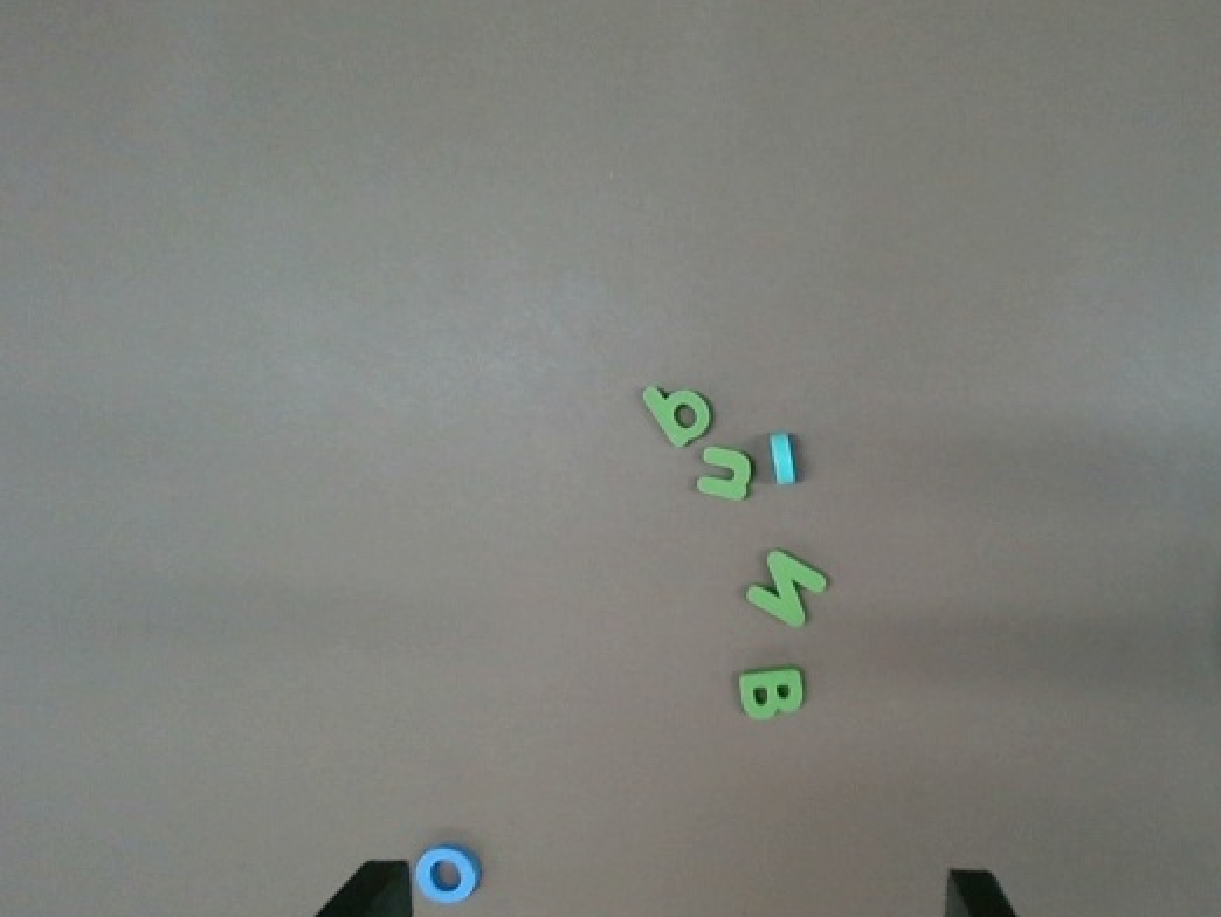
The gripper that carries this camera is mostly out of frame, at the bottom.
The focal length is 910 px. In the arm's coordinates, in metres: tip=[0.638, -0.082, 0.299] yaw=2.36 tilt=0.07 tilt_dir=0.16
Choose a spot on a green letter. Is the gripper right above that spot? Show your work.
Green letter: at (789, 571)
Going straight down, the gripper lands at: (743, 604)
Offset right in the image ≈ 0.023 m
Offset up in the image ≈ 0.018 m
Image right, in the arm's axes = (cos(yaw), sin(yaw)) = (cos(2.36), sin(2.36)) = (-0.710, 0.704)
Image up, in the arm's axes = (-sin(yaw), cos(yaw)) = (-0.704, -0.710)
Move = offset right * image right + offset up * image up = 0.023 * (-0.710, 0.704) + 0.018 * (-0.704, -0.710) = (-0.029, 0.003) m
New position = tip + move = (0.638, -0.082) + (-0.029, 0.003) = (0.609, -0.079) m
Length of the move = sqrt((-0.029)^2 + 0.003^2) = 0.029 m
Lined up (within 0.02 m)? 0.029 >= 0.02, so no
